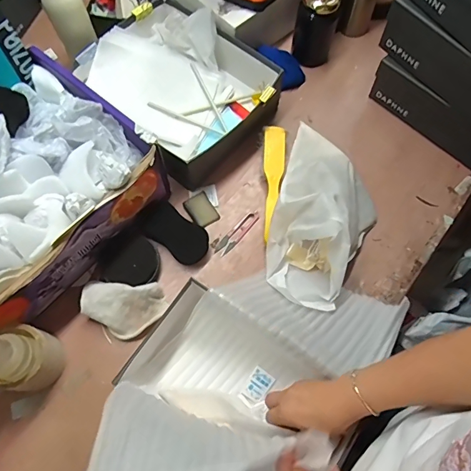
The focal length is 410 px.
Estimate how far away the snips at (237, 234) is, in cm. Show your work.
Opposite edges: (213, 252), (258, 217)
True size ≈ 10.0 cm
Size in pixels = √((258 - 213)² + (252 - 217)²) = 57 px
Distance = focal length × true size / size in pixels = 410 × 10.0 / 57 = 71.9 cm
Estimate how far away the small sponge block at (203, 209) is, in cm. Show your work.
Opposite edges: (191, 196), (210, 224)
True size ≈ 6.0 cm
Size in pixels = √((210 - 191)² + (224 - 196)²) = 34 px
Distance = focal length × true size / size in pixels = 410 × 6.0 / 34 = 72.4 cm
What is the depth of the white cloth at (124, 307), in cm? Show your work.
Opposite edges: (80, 305), (168, 306)
True size ≈ 13.8 cm
Size in pixels = √((168 - 80)² + (306 - 305)²) = 88 px
Distance = focal length × true size / size in pixels = 410 × 13.8 / 88 = 64.3 cm
